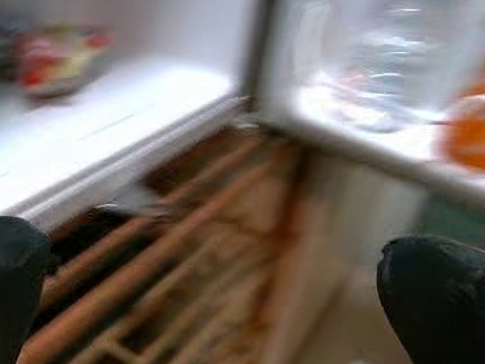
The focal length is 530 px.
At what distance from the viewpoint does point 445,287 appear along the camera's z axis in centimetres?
8.5

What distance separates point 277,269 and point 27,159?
47.6cm

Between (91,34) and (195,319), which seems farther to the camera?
(195,319)

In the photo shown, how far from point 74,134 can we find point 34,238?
32.1 cm

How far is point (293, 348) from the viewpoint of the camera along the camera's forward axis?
932mm

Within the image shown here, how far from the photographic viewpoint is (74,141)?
0.385 m

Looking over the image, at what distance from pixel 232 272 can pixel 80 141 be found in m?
0.302

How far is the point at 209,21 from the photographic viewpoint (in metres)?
0.519

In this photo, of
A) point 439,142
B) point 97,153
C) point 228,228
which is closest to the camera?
point 97,153

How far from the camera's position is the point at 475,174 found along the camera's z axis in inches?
17.39

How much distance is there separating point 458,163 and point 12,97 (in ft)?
1.221

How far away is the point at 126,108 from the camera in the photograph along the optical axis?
44.5 cm

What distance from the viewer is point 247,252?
0.666 m

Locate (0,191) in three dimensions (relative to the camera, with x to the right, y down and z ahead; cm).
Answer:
(-15.2, 0.6, 31.7)

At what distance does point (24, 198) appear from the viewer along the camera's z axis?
31.8 centimetres

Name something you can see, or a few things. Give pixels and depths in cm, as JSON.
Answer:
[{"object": "low inner shelf", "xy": [71, 138], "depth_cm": 38.8}]

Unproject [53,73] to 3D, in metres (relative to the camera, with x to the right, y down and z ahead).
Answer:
(-0.156, -0.090, 0.424)

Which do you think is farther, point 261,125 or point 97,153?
point 261,125
